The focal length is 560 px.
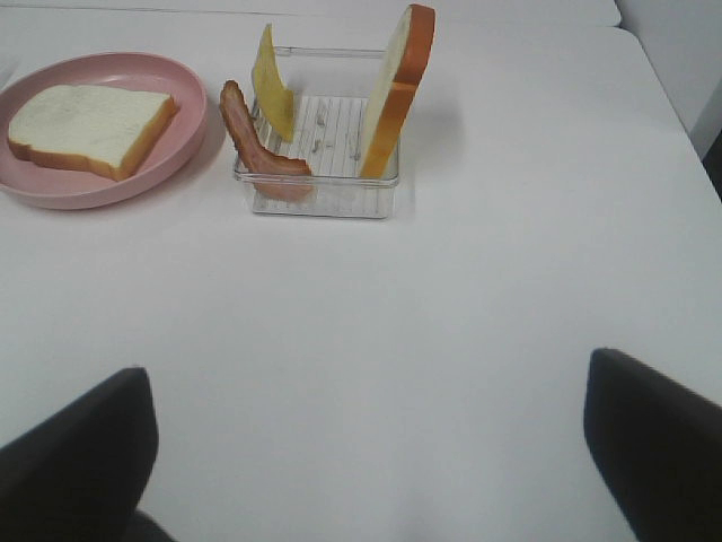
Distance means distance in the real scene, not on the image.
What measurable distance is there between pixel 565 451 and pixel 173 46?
1.887 feet

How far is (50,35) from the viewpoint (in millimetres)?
662

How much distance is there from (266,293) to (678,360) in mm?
297

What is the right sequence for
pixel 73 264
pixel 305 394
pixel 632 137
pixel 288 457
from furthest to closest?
pixel 632 137, pixel 73 264, pixel 305 394, pixel 288 457

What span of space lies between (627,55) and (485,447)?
1.642 ft

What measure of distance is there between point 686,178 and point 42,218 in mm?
562

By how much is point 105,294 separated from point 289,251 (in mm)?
141

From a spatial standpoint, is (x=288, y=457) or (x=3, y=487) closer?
(x=3, y=487)

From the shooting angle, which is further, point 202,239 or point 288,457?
point 202,239

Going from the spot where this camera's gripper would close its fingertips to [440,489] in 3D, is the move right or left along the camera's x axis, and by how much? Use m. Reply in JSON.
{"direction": "right", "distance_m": 0.047}

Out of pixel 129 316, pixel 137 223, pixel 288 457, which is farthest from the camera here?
pixel 137 223

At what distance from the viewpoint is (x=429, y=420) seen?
0.36 m

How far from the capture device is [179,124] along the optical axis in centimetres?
55.1

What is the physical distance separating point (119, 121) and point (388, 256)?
0.28m

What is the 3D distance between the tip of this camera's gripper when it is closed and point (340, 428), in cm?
25.4

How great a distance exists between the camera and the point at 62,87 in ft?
1.82

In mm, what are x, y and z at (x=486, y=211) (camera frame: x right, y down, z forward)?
(108, -33, 485)

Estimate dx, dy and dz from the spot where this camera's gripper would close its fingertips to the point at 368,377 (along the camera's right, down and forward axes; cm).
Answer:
(0.5, 5.5, 26.3)

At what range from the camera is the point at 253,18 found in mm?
689

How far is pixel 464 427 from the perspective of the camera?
362 millimetres

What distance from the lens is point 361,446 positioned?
35.3 cm

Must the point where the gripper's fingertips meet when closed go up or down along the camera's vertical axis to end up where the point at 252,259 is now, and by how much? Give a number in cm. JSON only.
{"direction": "up", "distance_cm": 2.4}

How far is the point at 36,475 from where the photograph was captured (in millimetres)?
78

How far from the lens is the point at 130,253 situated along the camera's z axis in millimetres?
453

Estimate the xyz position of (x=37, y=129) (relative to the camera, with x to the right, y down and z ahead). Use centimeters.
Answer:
(-29.0, -10.9, 51.2)

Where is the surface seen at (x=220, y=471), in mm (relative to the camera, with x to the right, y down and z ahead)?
(-85, 134, 344)

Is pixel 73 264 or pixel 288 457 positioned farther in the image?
pixel 73 264
